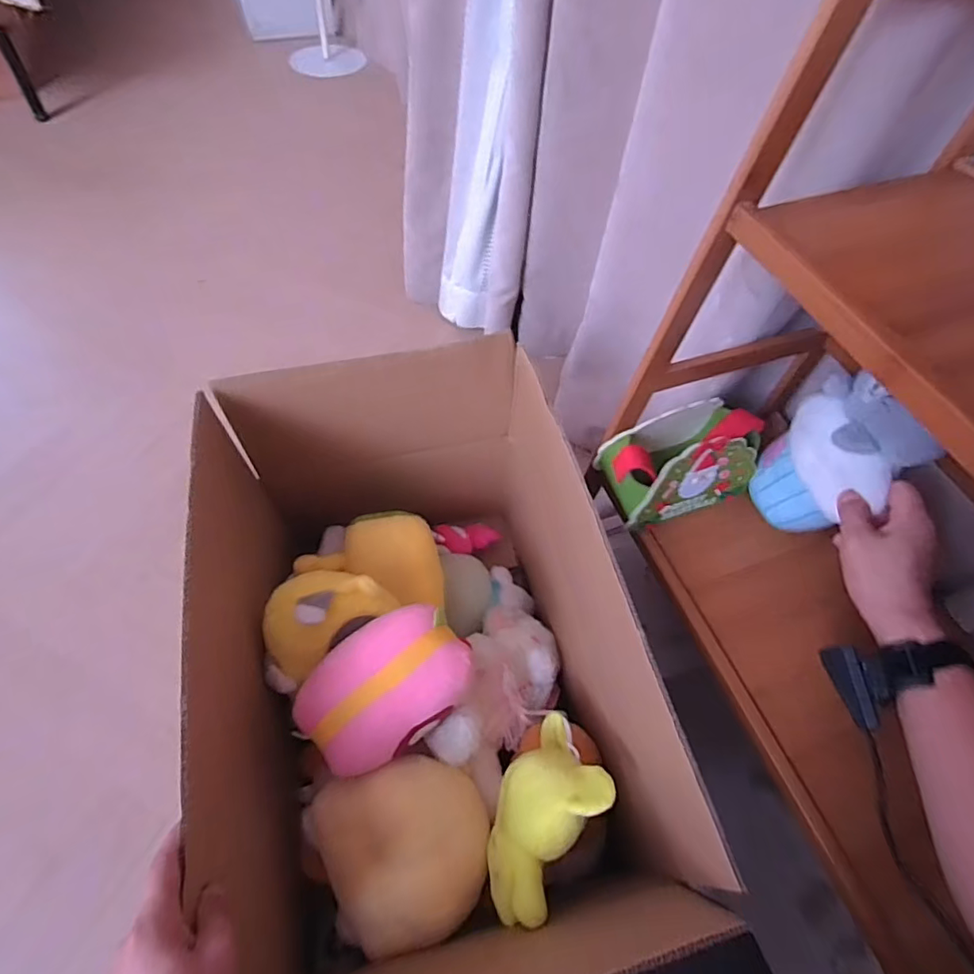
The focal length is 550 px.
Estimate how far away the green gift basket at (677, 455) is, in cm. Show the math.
Opposite edges: (603, 484), (764, 426)
Real size ≈ 19.5 cm
Size in pixels = √((764 - 603)² + (484 - 426)²) = 171 px
Distance = focal length × real size / size in pixels = 550 × 19.5 / 171 = 62.7 cm
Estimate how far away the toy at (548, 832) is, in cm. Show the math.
Opposite edges: (599, 764), (504, 924)
Real size ≈ 19.4 cm
Size in pixels = √((599 - 504)² + (924 - 764)²) = 186 px
Distance = focal length × real size / size in pixels = 550 × 19.4 / 186 = 57.4 cm
